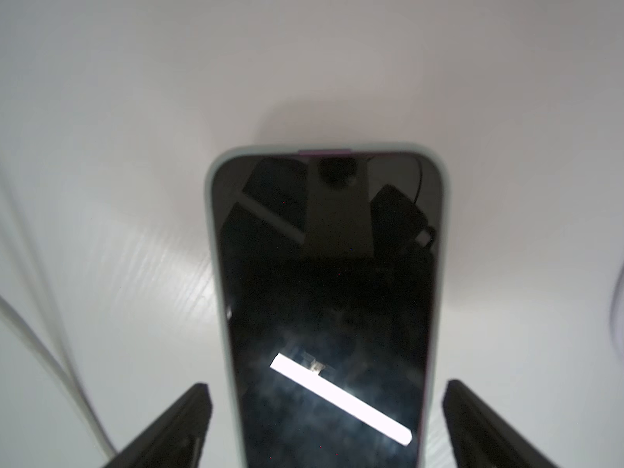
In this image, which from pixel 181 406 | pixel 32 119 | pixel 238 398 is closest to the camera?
pixel 181 406

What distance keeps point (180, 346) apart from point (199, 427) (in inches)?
2.23

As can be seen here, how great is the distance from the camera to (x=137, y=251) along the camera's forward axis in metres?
0.120

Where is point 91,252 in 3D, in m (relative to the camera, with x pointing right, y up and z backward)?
(-0.096, -0.008, -0.122)

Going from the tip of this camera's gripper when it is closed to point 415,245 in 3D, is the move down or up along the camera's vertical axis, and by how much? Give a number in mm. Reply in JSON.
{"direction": "up", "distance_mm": 48}

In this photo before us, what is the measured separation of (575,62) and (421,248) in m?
0.078

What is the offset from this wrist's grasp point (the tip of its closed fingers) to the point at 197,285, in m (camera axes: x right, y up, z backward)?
(-0.059, 0.030, -0.029)

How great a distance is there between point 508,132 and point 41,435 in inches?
11.07

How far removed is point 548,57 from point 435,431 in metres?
0.169

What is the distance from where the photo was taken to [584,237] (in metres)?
0.101

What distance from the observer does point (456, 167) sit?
0.098 metres

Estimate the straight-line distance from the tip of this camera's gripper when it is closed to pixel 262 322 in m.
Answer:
0.040

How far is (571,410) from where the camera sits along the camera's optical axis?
0.416ft

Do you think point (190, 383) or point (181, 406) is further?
point (190, 383)

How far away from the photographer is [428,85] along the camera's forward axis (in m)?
0.091

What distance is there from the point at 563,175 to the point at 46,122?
0.649ft

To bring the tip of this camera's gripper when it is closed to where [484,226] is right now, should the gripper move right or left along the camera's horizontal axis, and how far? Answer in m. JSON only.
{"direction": "right", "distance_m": 0.065}

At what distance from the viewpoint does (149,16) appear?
93mm

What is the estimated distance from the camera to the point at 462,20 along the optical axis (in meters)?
0.085

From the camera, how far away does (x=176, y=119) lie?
0.102m

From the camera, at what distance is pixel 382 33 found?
88 millimetres

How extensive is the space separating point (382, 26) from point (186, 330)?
0.145m

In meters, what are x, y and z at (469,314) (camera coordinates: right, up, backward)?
(0.074, -0.035, -0.116)

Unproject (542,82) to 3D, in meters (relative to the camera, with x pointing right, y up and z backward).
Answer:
(0.081, 0.050, -0.087)

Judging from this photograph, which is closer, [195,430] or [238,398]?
[195,430]

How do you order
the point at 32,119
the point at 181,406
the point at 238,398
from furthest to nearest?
the point at 238,398, the point at 32,119, the point at 181,406
